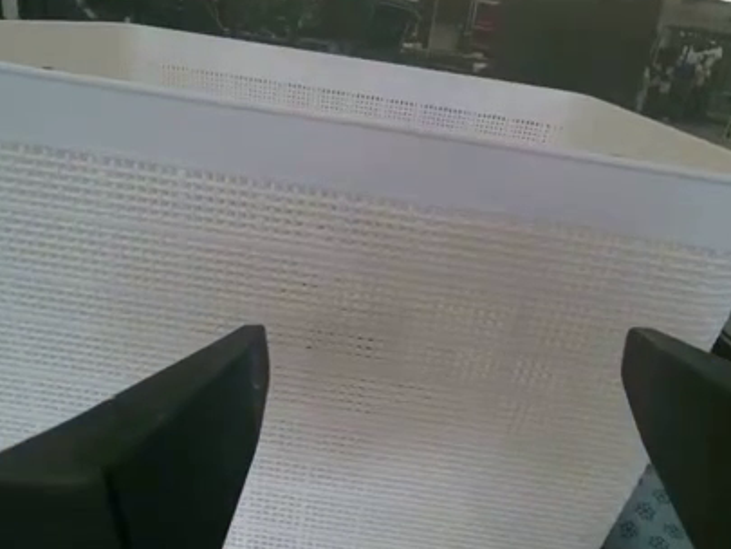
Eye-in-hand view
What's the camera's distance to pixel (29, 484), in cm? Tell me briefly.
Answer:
Pixel (29, 484) is at a depth of 5.7 centimetres.
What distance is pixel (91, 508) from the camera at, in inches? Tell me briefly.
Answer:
The distance from the camera to pixel (91, 508) is 2.5 inches.
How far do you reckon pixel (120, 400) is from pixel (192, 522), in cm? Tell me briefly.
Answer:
Taking depth into account, pixel (120, 400) and pixel (192, 522) are 2.0 centimetres apart.
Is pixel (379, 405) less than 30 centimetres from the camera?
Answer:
yes
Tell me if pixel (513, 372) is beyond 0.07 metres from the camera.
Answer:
yes
